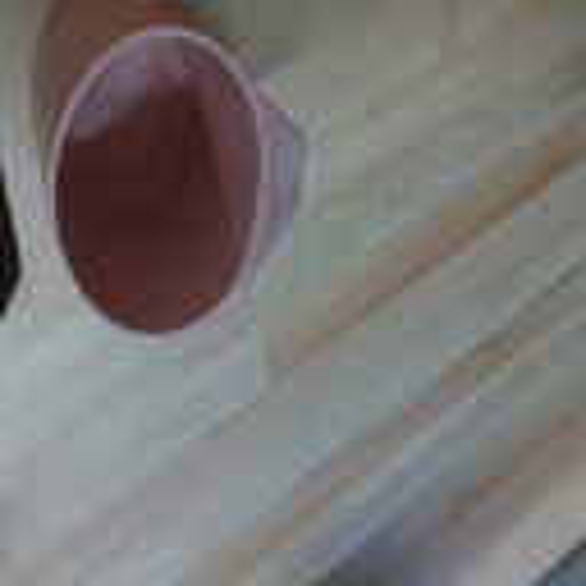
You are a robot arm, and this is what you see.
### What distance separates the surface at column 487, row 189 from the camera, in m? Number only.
0.388

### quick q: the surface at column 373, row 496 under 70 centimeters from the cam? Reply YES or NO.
YES

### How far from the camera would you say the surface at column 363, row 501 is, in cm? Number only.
43.5

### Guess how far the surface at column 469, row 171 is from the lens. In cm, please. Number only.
37.5

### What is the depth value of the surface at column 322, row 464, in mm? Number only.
402

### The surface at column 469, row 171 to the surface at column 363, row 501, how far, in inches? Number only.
7.9

